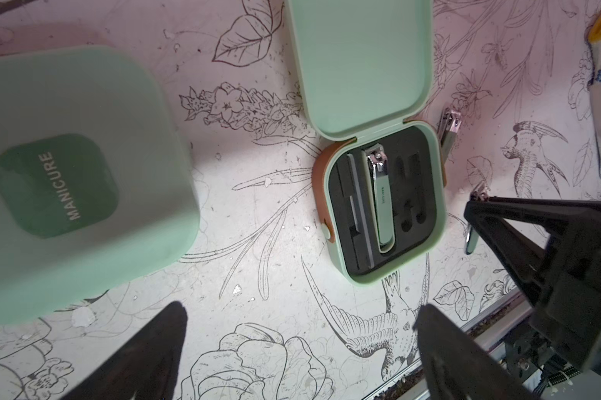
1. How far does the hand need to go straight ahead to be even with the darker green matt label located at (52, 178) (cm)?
About 4.1 cm.
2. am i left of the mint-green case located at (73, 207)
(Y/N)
N
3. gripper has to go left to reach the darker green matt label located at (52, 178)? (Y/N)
Y
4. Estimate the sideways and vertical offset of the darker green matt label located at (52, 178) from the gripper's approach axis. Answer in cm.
The gripper should go 11.3 cm left and 3.3 cm up.
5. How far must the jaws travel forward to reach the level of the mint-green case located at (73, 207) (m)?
Estimated 0.039 m.
